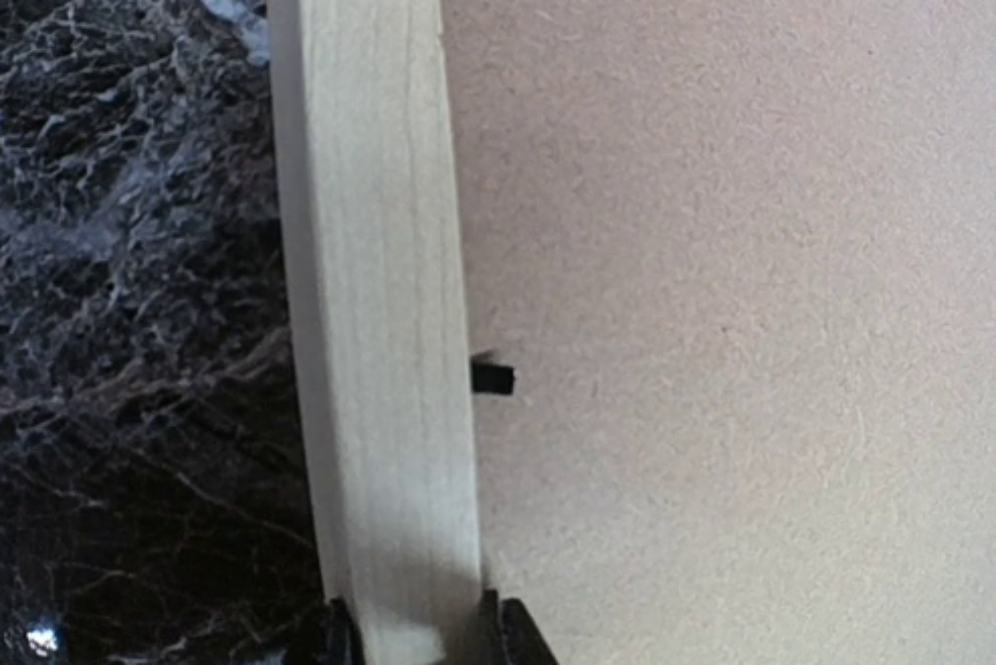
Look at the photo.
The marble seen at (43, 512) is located 5.9cm from the end effector's fingertips.
